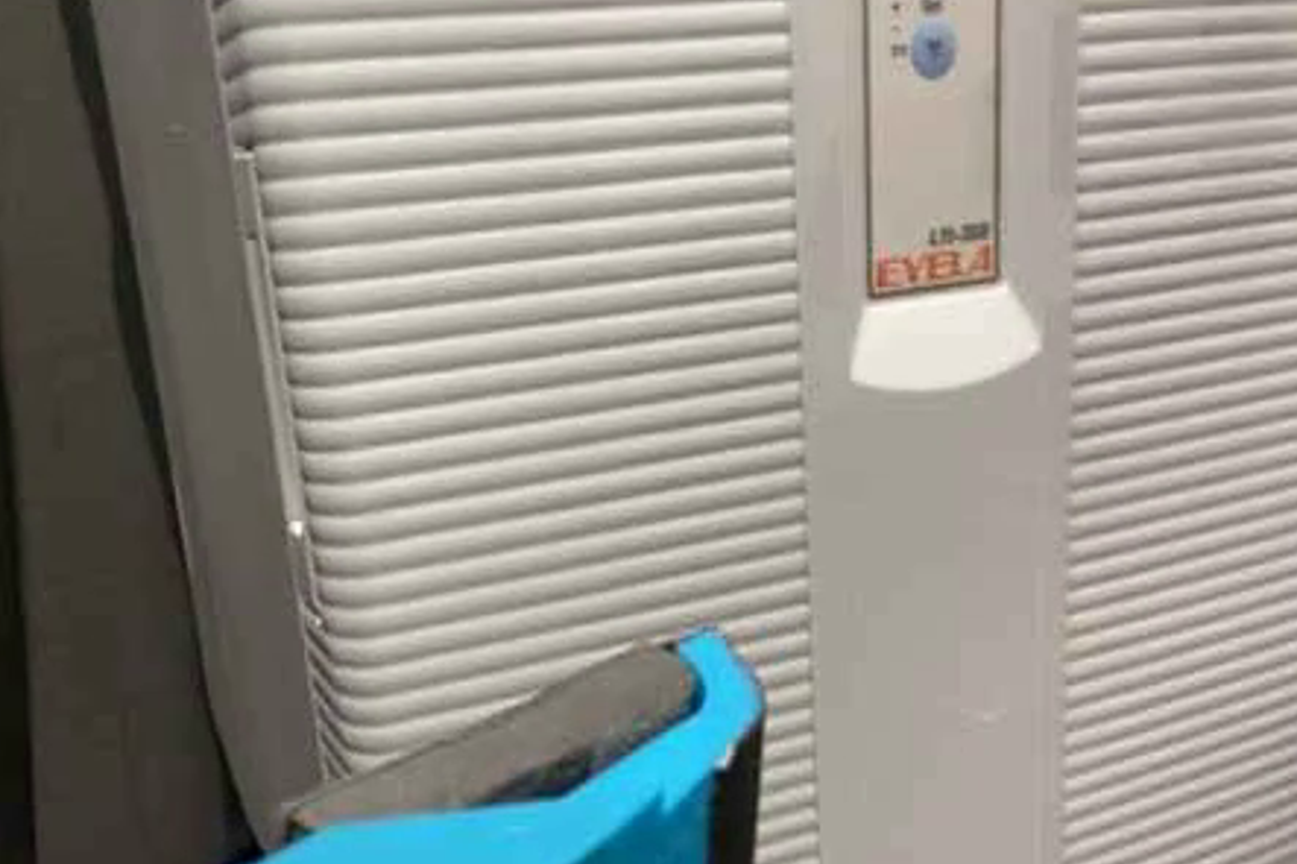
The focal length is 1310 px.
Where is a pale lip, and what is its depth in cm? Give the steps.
Pixel: (950, 344)
Edges: (936, 298), (950, 390)
Size in pixels = √((950 − 936)² + (390 − 298)²) = 93 px
True size ≈ 2.2 cm
Distance from the camera = focal length × true size / size in pixels = 1310 × 2.2 / 93 = 31.0 cm
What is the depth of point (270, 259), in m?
0.255
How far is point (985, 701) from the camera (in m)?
0.333
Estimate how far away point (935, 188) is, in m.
0.299
